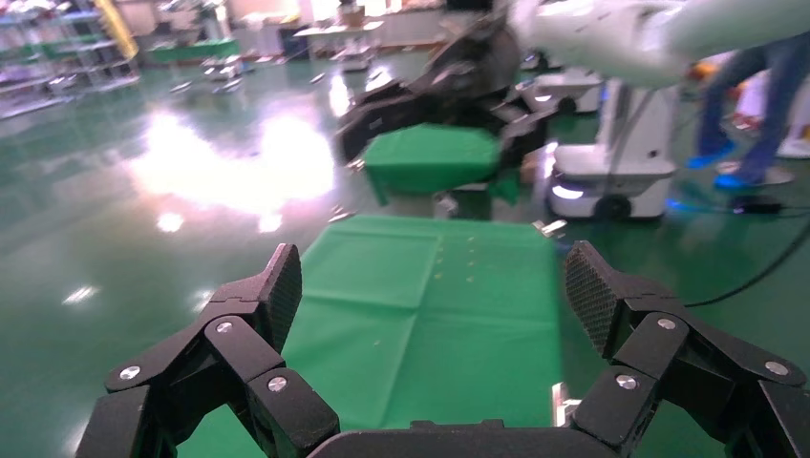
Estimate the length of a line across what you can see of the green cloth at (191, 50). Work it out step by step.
Physical size ≈ 133.0 cm
Opposite edges: (152, 54), (238, 47)
Size in pixels = √((238 − 152)² + (54 − 47)²) = 86 px
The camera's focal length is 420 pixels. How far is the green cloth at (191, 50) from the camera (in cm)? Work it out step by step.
Distance from the camera = focal length × physical size / size in pixels = 420 × 133.0 / 86 = 649.5 cm
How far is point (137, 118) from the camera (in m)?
4.27
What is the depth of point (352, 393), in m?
0.66
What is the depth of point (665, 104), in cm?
182.3
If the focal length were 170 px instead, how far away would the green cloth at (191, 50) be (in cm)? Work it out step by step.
Distance from the camera = focal length × physical size / size in pixels = 170 × 133.0 / 86 = 262.9 cm
